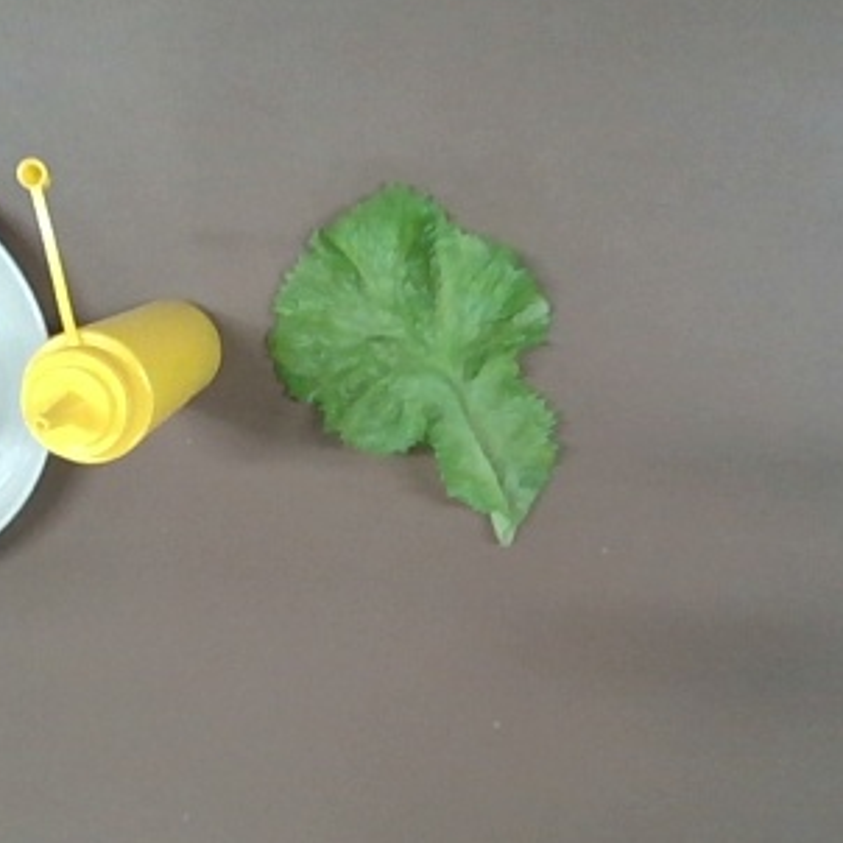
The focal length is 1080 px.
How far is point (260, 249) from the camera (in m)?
0.502
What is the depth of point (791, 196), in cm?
48.1
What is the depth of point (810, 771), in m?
0.549
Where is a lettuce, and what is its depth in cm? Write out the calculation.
Pixel: (408, 316)
Opposite edges: (298, 263), (554, 427)
Size in pixels = sqrt((554 - 298)^2 + (427 - 263)^2) = 304 px
True size: about 14.1 cm
Distance = focal length * true size / size in pixels = 1080 * 14.1 / 304 = 50.1 cm
